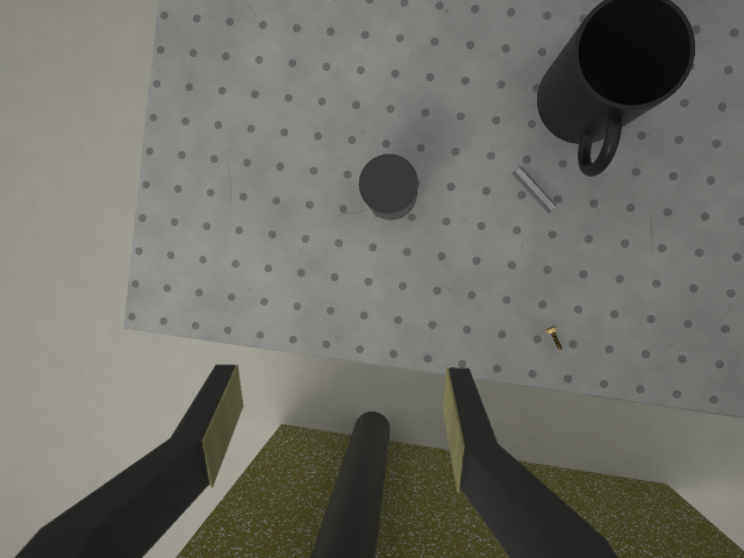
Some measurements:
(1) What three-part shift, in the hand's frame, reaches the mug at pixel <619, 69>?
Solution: right 21.3 cm; up 7.3 cm; forward 34.0 cm
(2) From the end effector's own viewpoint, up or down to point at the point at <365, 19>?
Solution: up
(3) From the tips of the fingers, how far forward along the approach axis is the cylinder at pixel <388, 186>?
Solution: about 25.6 cm
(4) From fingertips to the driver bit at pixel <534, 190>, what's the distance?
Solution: about 33.3 cm
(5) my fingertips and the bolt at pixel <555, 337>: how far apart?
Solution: about 32.9 cm
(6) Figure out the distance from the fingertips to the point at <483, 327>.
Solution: about 31.2 cm
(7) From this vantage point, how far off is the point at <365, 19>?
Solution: about 44.0 cm
